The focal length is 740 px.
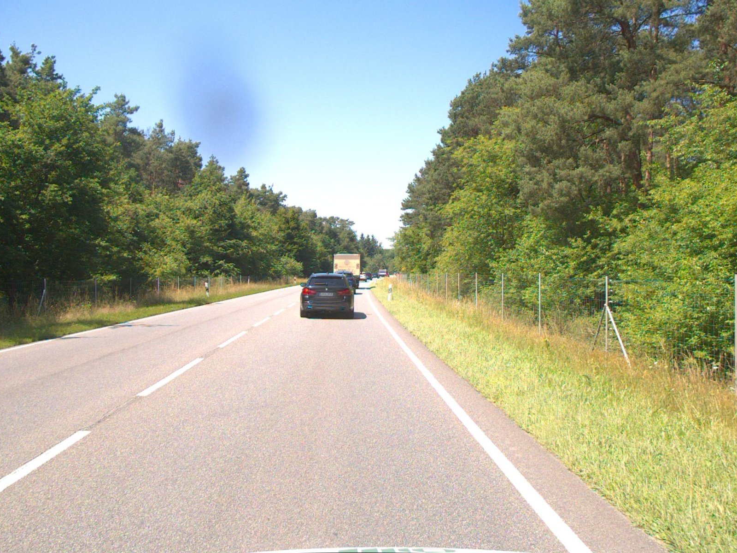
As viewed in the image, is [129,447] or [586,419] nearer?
[129,447]

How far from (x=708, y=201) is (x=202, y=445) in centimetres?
1647

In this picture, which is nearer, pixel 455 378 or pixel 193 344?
pixel 455 378

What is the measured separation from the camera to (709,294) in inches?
609

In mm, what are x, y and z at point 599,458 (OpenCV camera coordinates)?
(1820, 1368, 5913)

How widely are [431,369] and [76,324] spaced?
1195 centimetres

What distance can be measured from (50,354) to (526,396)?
30.3 feet

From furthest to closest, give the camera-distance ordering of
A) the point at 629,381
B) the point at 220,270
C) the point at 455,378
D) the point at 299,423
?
1. the point at 220,270
2. the point at 455,378
3. the point at 629,381
4. the point at 299,423

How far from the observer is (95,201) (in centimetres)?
3368

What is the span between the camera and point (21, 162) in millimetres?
29864

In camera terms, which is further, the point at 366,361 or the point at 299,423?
the point at 366,361

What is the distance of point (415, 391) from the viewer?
9.63m

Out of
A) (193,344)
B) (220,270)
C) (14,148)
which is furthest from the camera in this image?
(220,270)

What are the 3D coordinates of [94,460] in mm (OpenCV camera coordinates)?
(-2225, 1418, 6010)

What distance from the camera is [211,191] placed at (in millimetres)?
79425

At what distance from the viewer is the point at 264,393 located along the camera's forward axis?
30.9ft

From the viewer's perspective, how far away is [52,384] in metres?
9.93

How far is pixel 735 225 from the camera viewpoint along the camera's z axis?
58.4ft

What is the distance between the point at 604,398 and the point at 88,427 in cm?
573

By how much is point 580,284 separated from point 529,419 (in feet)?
79.9

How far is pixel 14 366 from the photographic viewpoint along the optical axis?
11981 millimetres

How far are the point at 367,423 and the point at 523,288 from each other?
961 inches

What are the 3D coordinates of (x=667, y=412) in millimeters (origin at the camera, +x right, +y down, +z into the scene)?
(3239, 1405, 8108)
